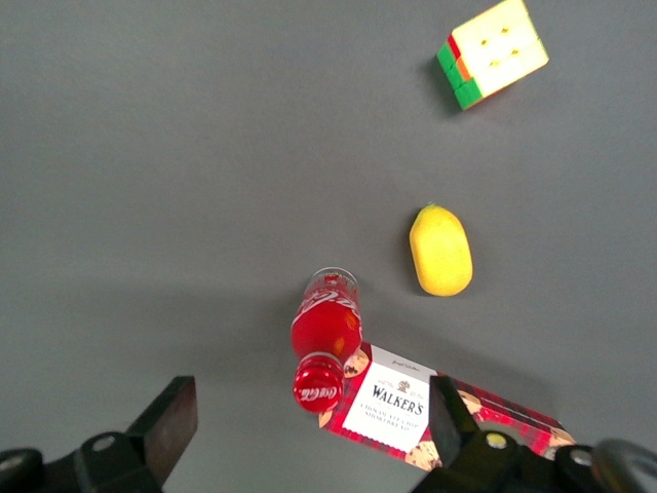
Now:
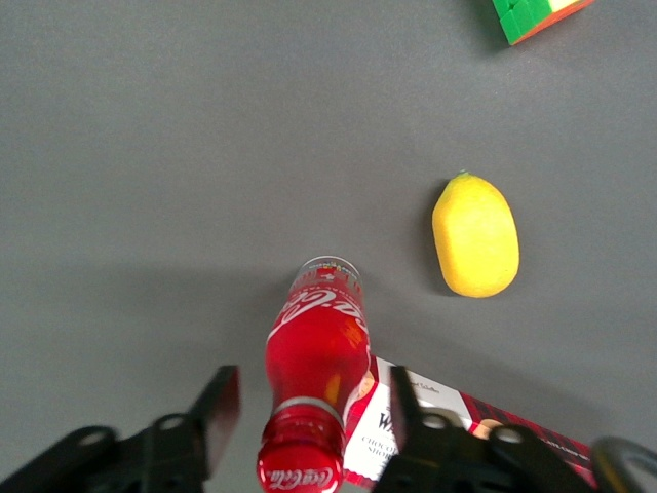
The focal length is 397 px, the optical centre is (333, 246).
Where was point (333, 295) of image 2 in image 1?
[336, 294]
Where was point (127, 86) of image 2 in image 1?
[182, 144]
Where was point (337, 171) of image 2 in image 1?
[337, 203]
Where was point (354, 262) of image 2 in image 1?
[352, 271]
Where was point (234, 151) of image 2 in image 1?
[260, 190]
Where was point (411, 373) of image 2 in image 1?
[398, 356]
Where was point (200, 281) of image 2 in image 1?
[235, 288]
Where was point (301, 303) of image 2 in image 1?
[314, 299]
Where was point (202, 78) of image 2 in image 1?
[237, 137]
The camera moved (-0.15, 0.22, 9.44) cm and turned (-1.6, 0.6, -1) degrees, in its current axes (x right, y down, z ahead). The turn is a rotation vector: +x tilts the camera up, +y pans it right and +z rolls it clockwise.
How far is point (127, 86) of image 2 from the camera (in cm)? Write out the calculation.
In image 1: (182, 144)
Lens distortion: small
Without the rotation = (182, 144) rotated by (1.6, -0.6, 1) degrees = (178, 129)
Disparity in x = 178 - 127 = 51 px
Pixels from centre = 178 - 333 = -155 px
Depth = (focal length * move right - pixels from centre * move ahead) / disparity = (397 * (-0.15) - (-155) * 9.44) / 51 = (-59.55 - (-1463.2)) / 51 = 1403.65 / 51 = 27.5 cm
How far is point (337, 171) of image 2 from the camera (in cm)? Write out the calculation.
In image 1: (337, 203)
Lens distortion: small
Without the rotation = (337, 203) rotated by (1.6, -0.6, 1) degrees = (334, 192)
Disparity in y = 192 - 171 = 21 px
Pixels from centre = 192 - 246 = -54 px
Depth = (focal length * move down - pixels from centre * move ahead) / disparity = (397 * 0.22 - (-54) * 9.44) / 21 = (87.34 - (-509.76)) / 21 = 597.1 / 21 = 28.4 cm
